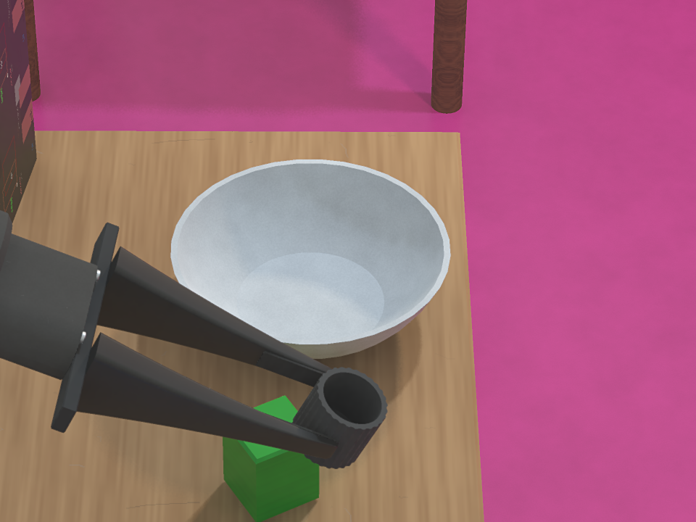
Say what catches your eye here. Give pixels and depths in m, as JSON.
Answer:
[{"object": "block", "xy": [270, 471], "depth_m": 1.202}]

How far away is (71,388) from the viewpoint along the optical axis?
106.5 centimetres

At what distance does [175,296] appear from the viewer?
1.11 m

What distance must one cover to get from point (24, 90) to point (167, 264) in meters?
0.11

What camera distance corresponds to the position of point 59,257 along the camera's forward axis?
1.10 metres

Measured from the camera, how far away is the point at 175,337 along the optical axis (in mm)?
1123

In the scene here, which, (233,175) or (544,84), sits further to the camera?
(544,84)

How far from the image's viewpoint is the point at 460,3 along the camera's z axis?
94.37 inches

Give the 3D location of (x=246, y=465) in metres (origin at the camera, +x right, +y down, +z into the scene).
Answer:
(-0.044, 0.089, 1.205)

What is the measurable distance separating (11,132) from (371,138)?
0.19 meters

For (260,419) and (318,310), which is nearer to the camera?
(260,419)

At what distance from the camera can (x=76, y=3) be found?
2.59 meters

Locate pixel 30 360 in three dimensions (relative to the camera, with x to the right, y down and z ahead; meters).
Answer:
(-0.124, 0.039, 1.076)

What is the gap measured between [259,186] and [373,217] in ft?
0.19

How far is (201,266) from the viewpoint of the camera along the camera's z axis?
4.321 feet

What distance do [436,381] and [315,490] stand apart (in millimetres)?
96

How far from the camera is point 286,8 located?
2.59m

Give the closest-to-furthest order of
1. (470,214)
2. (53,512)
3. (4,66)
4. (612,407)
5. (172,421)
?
(172,421) → (53,512) → (4,66) → (612,407) → (470,214)
